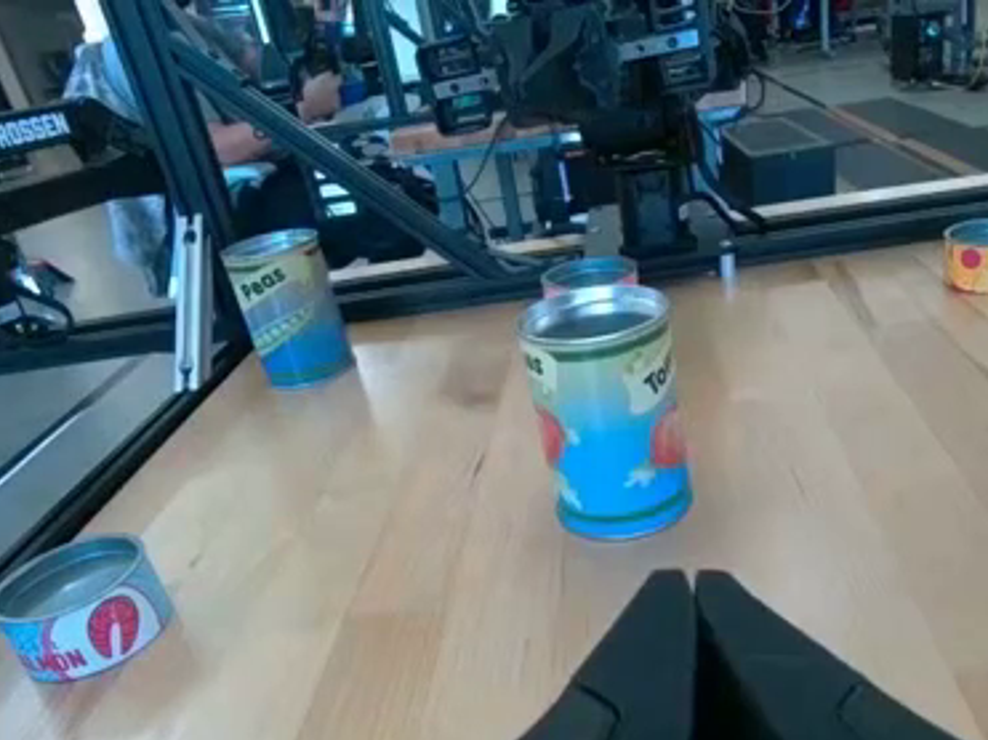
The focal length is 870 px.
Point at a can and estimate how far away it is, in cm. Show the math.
Location: (597, 331)
Opposite edges: (589, 287), (621, 538)
Size in the image = √((621 - 589)² + (538 - 287)²) = 253 px
Actual size ≈ 11.5 cm
Distance = focal length · actual size / size in the image = 870 · 11.5 / 253 = 39.5 cm
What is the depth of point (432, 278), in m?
0.77
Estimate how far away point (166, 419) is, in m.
0.61
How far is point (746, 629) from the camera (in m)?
0.09
